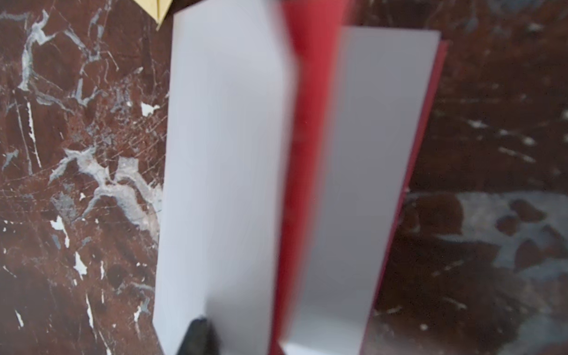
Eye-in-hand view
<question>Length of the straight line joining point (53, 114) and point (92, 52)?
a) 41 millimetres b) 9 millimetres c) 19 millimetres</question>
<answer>a)</answer>
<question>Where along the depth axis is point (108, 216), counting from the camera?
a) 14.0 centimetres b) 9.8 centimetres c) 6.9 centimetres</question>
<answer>a)</answer>
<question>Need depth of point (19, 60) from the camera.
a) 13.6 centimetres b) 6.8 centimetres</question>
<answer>a)</answer>
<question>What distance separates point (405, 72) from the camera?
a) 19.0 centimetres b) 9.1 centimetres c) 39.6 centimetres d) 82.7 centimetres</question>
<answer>b)</answer>
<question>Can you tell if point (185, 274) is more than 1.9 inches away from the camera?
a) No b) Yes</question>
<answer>b)</answer>
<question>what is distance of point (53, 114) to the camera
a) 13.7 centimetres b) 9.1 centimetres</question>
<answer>a)</answer>
